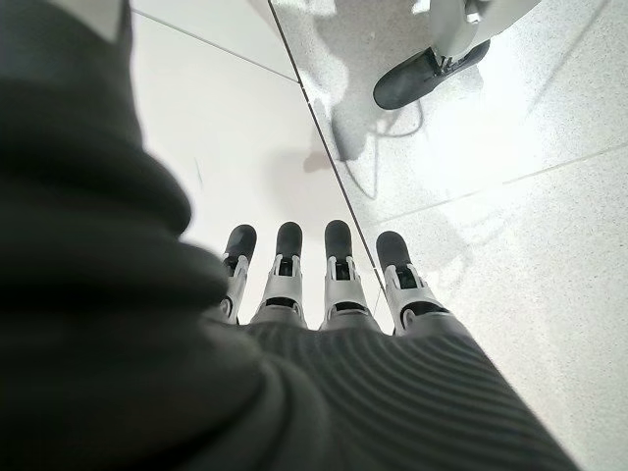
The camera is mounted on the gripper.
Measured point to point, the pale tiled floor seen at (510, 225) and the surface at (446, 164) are 15.9 cm apart.
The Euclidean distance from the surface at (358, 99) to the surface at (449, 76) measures 15.4 cm.
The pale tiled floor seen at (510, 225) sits 53.1 cm from the camera.
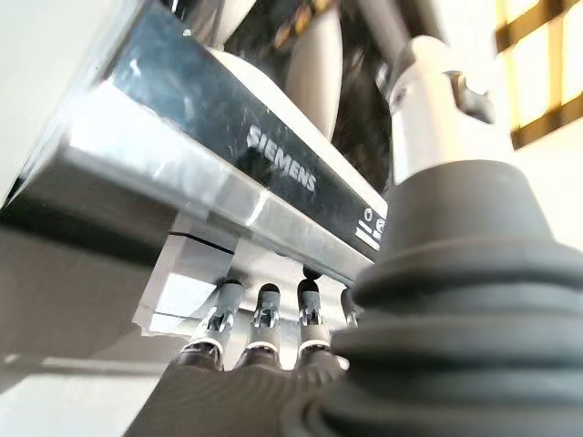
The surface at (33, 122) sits 30.9 cm from the camera.
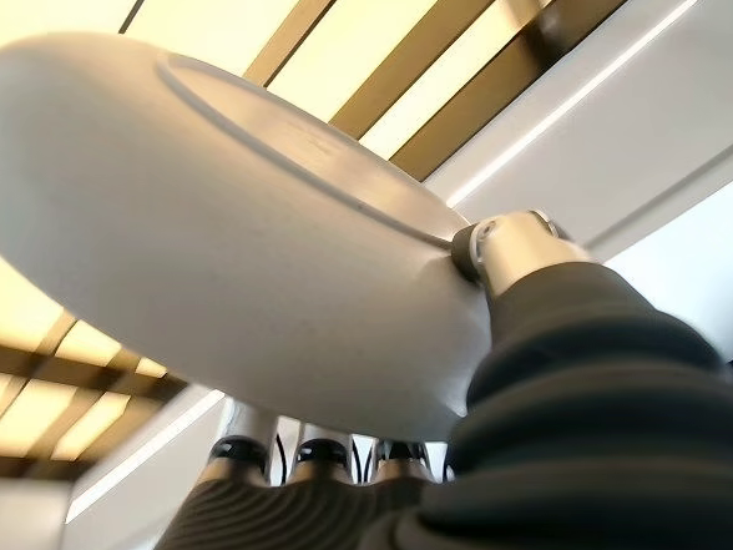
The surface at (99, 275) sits 7.9 cm from the camera.
